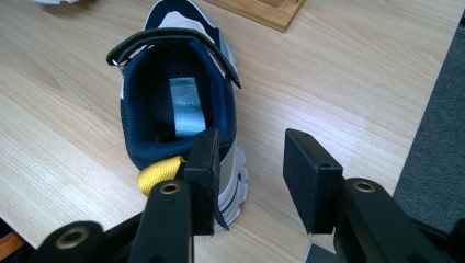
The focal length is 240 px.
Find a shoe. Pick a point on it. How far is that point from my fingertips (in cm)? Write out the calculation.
Where the fingertips would meet: pixel (250, 145), depth: about 11.2 cm
Shoe: pixel (181, 86), depth: about 18.3 cm
Forward = object depth - fingertip depth = 18.3 - 11.2 = 7.1 cm
Right of the fingertips: about -4.8 cm
Down from the fingertips: about -4.1 cm
Straight-line distance = sqrt(forward^2 + right^2 + down^2) = sqrt(7.1^2 + (-4.8)^2 + (-4.1)^2) = 9.5 cm
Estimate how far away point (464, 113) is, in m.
0.899
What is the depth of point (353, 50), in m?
0.256
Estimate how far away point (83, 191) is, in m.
0.215
